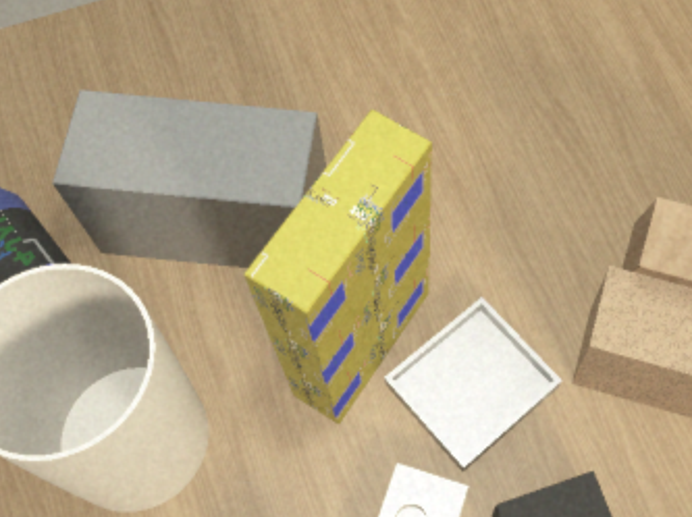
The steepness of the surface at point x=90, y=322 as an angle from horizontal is 89°.
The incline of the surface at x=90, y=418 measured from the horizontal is 0°.
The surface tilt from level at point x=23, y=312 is 89°.
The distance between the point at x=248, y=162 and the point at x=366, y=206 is 127 millimeters.
